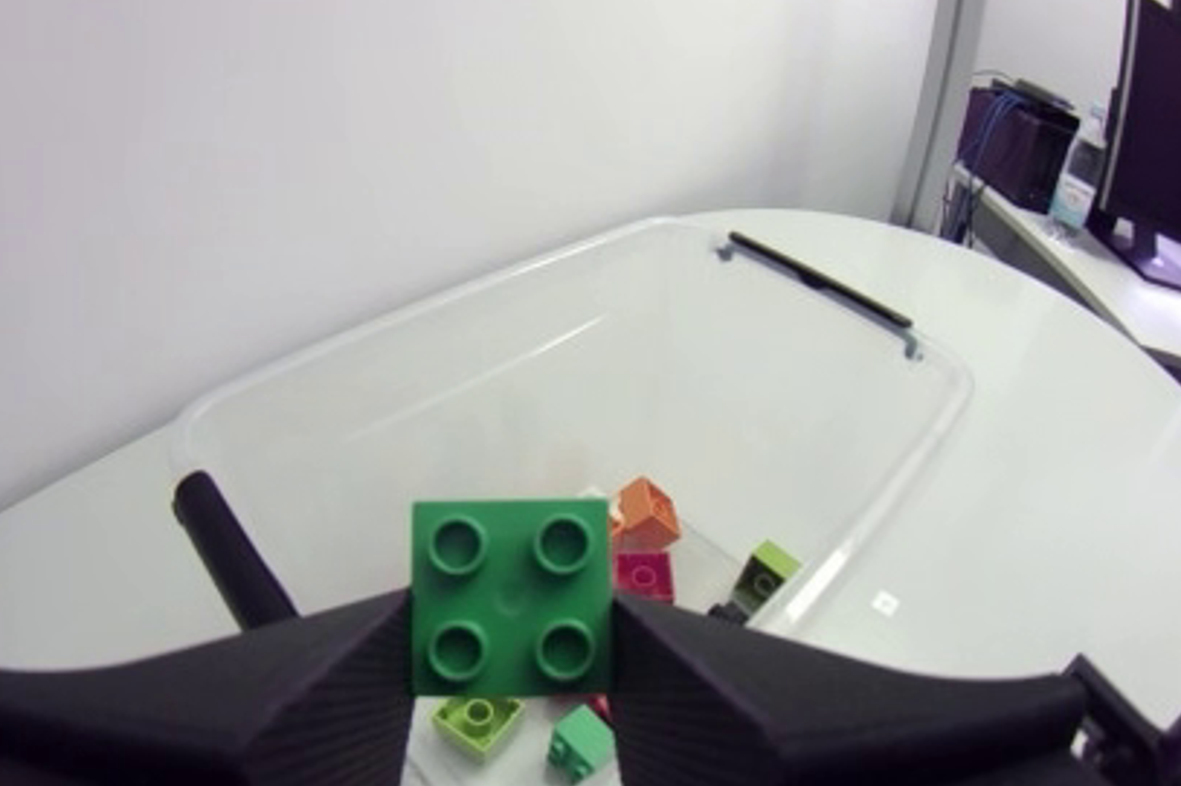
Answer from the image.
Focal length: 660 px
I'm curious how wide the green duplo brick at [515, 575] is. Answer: Close to 0.030 m.
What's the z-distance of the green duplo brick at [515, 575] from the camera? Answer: It's 0.099 m away.
